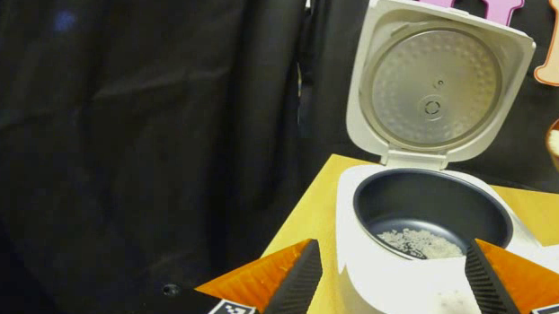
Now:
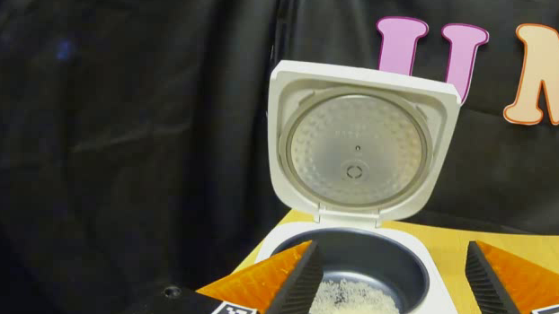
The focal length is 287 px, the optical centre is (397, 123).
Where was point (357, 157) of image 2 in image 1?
[437, 92]
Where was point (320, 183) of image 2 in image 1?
[396, 120]
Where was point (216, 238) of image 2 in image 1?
[240, 198]
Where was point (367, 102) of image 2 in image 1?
[455, 37]
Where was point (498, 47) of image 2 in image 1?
[531, 13]
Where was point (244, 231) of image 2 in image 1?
[268, 194]
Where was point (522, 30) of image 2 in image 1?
[555, 0]
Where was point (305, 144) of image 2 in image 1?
[388, 78]
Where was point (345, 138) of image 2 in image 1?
[429, 73]
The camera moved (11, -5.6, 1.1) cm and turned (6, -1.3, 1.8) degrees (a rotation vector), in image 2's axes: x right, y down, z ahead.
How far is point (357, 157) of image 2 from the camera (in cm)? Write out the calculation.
In image 1: (437, 92)
Lens distortion: small
With the camera's turn undone = (437, 92) rotated by (-6, 1.3, -1.8) degrees = (443, 121)
Parallax in x = 443 - 357 = 86 px
Pixels from centre = 443 - 397 = 46 px
Depth = (focal length · move right - pixels from centre · move ahead) / parallax = (287 · 11 - 46 · 1.1) / 86 = (3157 - 50.6) / 86 = 3106.4 / 86 = 36.1 cm
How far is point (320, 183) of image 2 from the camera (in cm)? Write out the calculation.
In image 1: (396, 120)
Lens distortion: too large to triangulate
Depth by eye ≈ 36.7 cm
